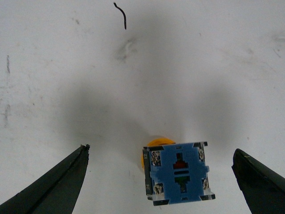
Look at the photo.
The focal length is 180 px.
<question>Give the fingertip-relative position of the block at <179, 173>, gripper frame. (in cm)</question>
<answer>1.1 cm right, 0.6 cm down, 1.3 cm back</answer>
